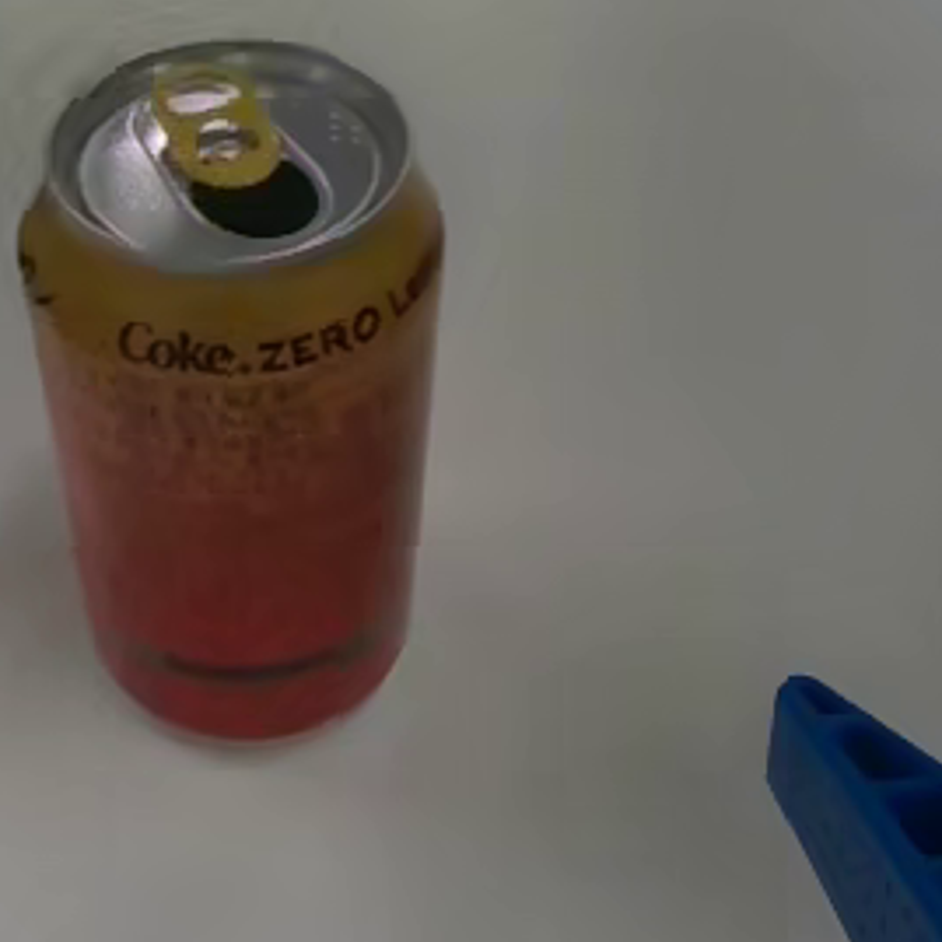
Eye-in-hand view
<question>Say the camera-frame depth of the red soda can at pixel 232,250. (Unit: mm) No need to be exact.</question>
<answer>approx. 192 mm</answer>
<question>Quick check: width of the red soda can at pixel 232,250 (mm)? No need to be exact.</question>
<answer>approx. 61 mm</answer>
